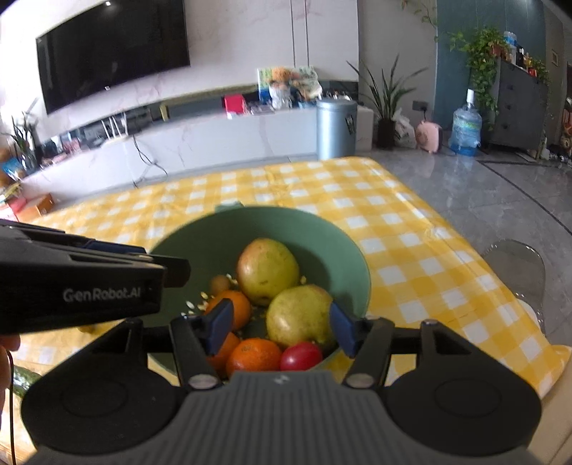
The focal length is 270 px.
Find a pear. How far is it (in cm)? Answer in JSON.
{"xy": [267, 268], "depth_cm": 24.9}
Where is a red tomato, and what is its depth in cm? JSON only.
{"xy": [302, 356], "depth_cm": 16.6}
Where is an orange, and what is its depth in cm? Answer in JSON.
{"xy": [255, 354], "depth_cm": 17.8}
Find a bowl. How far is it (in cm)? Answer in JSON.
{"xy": [213, 241], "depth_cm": 28.4}
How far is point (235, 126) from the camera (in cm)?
158.4
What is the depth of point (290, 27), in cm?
142.8
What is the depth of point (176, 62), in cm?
136.2
